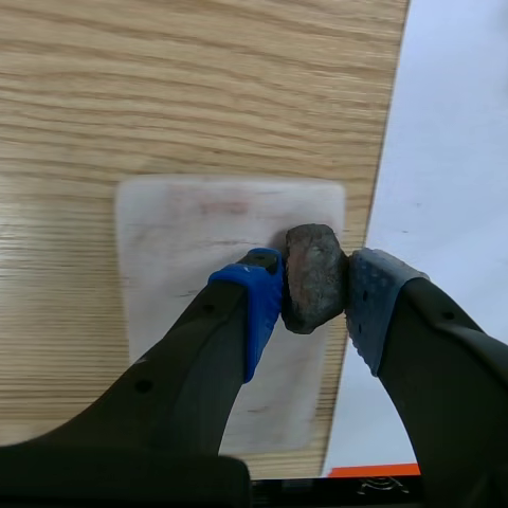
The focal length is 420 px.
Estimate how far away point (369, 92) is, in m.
0.113
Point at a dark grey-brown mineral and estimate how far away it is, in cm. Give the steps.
Location: (314, 278)
Opposite edges: (285, 278), (347, 279)
Size in pixels = sqrt((347 - 285)**2 + (279 - 278)**2) = 62 px
True size ~ 2.1 cm
Distance from the camera = focal length * true size / size in pixels = 420 * 2.1 / 62 = 14.2 cm
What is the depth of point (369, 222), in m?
0.129
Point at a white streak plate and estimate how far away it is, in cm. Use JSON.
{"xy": [192, 245], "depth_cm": 11.8}
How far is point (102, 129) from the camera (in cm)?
11.0
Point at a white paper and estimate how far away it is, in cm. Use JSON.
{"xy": [487, 211], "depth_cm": 13.1}
